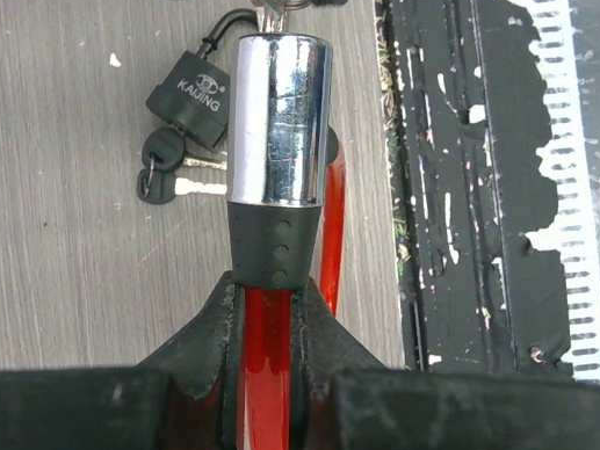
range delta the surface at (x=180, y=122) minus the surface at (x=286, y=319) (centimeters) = 20
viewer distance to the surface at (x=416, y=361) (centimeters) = 36
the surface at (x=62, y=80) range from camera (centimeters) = 35
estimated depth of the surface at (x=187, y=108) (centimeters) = 33
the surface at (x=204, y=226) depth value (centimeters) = 36
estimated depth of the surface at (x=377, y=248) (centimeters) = 36
